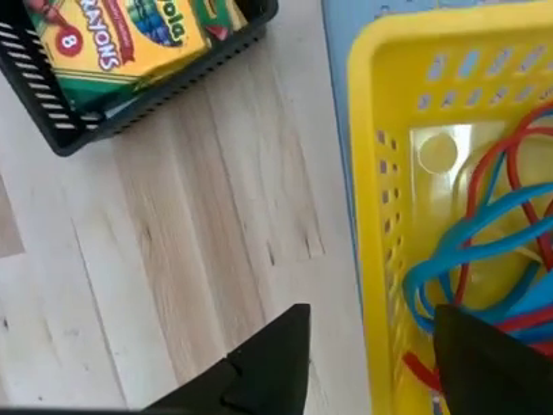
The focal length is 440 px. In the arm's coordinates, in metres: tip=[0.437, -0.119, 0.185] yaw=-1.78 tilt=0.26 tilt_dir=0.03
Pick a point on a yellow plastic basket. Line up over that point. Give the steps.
Yellow plastic basket: at (374, 204)
Where the gripper would land: (375, 321)
Gap right in the picture ≈ -0.001 m
Gap up in the picture ≈ 0.028 m
Picture right, in the arm's axes = (cos(yaw), sin(yaw)) = (cos(-1.78), sin(-1.78)) = (-0.208, -0.978)
Picture up, in the arm's axes = (-sin(yaw), cos(yaw)) = (0.978, -0.208)
Move = gap right × picture right + gap up × picture up = -0.001 × (-0.208, -0.978) + 0.028 × (0.978, -0.208) = (0.028, -0.005) m
Goal = tip + move = (0.437, -0.119) + (0.028, -0.005) = (0.465, -0.124) m
Distance to move = √(0.028² + (-0.005)²) = 0.028 m
Lined up before moving (within 0.02 m)? 0.028 ≥ 0.02, so no
